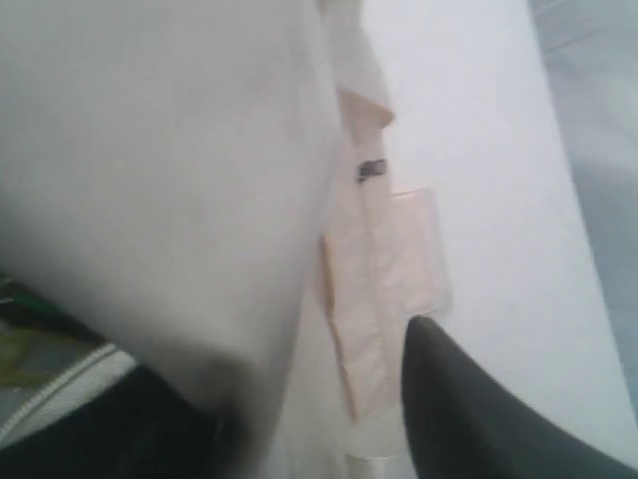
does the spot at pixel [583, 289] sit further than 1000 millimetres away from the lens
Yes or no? no
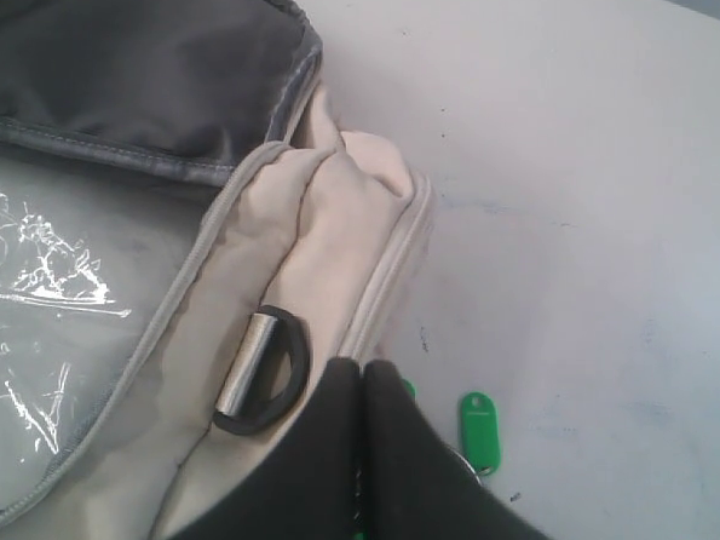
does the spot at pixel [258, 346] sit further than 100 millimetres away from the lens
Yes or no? yes
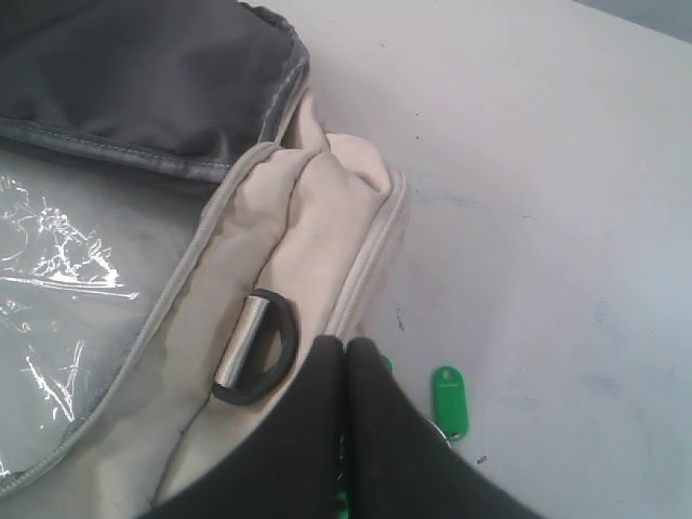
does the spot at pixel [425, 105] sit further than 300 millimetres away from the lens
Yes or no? yes
